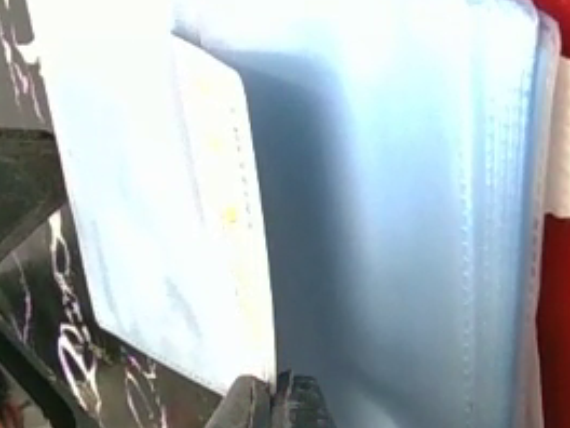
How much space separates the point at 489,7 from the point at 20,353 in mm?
307

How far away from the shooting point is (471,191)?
0.113 m

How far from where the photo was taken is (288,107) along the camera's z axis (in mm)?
136

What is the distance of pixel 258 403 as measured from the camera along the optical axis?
12.7cm

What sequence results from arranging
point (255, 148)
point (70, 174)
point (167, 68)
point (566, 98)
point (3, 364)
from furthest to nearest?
point (3, 364), point (70, 174), point (167, 68), point (255, 148), point (566, 98)

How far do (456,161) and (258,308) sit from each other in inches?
2.00

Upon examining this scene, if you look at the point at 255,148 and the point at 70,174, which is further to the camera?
the point at 70,174

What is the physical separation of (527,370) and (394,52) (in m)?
0.043

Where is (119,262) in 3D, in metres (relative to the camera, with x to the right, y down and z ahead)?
(-0.037, 0.011, 0.210)

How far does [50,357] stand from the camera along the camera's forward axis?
32.5 centimetres

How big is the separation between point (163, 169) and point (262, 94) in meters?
0.046

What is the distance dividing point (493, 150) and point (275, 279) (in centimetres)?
5.2

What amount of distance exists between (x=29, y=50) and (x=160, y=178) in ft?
0.262

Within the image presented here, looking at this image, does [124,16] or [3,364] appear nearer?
[124,16]

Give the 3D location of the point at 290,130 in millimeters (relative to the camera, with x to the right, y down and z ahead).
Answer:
(1, -12, 137)

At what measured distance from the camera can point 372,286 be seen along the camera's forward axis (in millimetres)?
132

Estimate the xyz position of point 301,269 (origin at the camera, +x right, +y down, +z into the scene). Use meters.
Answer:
(0.003, 0.009, 0.144)

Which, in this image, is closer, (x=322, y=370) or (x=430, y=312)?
(x=430, y=312)

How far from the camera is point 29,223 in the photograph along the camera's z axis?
22.8 cm

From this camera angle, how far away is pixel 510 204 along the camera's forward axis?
4.29 inches

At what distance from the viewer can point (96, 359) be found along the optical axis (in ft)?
0.943

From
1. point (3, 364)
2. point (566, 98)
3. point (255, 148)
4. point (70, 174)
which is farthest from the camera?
point (3, 364)

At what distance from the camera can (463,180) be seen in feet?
0.371
